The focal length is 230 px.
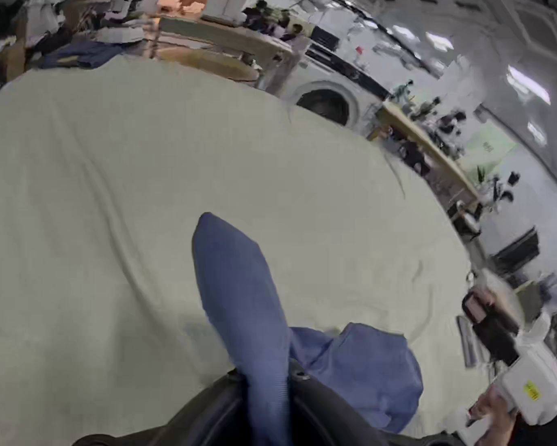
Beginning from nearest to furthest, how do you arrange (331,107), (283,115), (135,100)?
(135,100) < (283,115) < (331,107)

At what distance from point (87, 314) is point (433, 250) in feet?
2.855

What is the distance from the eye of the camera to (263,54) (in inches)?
48.07

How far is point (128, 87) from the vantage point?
0.471m

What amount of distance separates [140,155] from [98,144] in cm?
8.8

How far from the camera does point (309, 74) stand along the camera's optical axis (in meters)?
1.139

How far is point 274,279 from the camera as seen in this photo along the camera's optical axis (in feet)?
1.035

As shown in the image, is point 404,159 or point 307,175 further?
point 404,159

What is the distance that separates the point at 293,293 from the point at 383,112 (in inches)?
57.25

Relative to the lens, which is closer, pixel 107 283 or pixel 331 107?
pixel 107 283

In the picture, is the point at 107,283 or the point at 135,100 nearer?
the point at 107,283

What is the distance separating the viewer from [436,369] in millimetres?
358

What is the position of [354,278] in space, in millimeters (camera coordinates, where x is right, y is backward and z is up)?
(138, -394, -96)

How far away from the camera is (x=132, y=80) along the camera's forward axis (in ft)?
1.651

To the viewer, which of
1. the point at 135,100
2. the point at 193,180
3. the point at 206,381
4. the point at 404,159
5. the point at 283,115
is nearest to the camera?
the point at 206,381

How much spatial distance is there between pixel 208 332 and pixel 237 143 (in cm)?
39.4

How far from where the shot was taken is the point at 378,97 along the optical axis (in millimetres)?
1231

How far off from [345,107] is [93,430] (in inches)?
63.83

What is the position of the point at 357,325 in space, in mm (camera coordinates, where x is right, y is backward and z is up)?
(123, -315, -151)

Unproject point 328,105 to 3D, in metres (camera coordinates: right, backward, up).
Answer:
(0.312, -1.314, 0.732)

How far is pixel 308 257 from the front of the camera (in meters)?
0.372

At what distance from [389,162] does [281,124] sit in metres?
0.587

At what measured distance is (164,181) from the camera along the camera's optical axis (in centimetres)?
33.1
